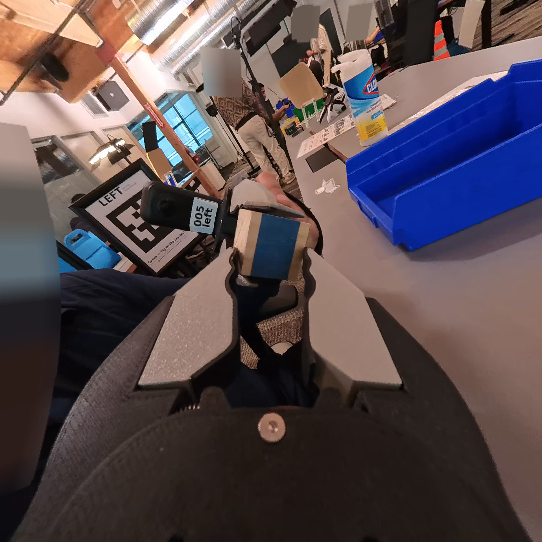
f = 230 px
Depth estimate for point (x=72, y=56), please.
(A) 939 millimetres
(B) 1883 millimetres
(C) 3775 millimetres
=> (C)
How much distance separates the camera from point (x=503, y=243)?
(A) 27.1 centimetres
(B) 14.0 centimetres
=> (A)
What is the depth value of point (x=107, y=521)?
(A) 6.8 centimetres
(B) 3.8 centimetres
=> (B)
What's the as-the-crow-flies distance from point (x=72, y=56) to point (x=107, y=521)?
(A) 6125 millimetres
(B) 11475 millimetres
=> (A)
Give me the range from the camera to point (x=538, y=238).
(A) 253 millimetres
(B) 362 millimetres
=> (A)
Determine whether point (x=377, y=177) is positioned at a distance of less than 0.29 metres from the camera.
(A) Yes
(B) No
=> (B)
